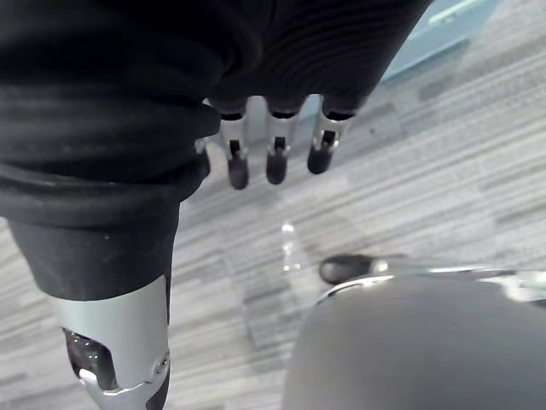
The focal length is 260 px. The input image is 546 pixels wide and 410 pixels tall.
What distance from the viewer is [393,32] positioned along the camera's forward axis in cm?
7.1

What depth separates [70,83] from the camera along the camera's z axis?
0.132 ft

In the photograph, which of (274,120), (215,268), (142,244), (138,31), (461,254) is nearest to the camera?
(138,31)

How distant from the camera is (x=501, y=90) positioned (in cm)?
45.9

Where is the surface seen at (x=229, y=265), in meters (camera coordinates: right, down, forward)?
(-0.087, 0.120, 0.611)

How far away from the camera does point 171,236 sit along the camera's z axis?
0.069 metres

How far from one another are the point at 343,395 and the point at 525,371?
3.87 inches

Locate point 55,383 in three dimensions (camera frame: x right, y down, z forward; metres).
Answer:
(-0.688, 0.550, 0.816)

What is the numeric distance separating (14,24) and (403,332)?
22.7 cm

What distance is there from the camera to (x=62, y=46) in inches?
1.45

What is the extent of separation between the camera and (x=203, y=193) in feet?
2.070

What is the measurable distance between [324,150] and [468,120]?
47.7 cm

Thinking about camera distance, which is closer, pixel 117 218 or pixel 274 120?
pixel 117 218

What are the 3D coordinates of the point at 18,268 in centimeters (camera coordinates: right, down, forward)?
(-86.1, 18.7, 87.6)

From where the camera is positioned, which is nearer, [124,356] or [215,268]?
[124,356]

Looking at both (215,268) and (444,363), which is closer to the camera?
(444,363)

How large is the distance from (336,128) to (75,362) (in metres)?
0.151

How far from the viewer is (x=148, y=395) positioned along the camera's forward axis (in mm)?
79

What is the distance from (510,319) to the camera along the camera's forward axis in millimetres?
159

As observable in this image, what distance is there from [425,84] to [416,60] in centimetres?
5.3

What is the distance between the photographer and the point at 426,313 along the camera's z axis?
188mm

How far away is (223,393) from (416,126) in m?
0.731

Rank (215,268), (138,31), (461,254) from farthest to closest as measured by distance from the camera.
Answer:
(215,268) → (461,254) → (138,31)
